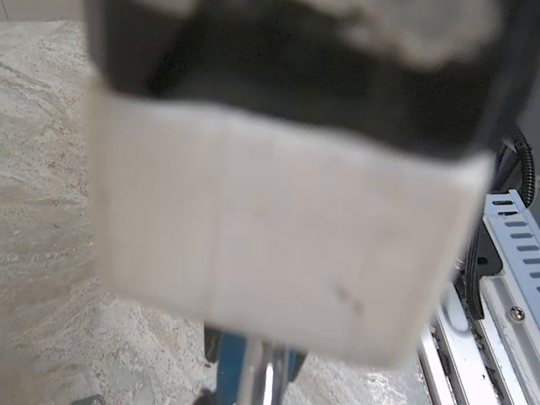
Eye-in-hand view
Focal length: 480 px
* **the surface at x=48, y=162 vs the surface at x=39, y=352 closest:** surface at x=39, y=352
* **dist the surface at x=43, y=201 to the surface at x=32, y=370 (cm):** 13.5
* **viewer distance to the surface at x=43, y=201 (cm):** 40.7
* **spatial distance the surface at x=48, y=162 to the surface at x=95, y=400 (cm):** 20.7
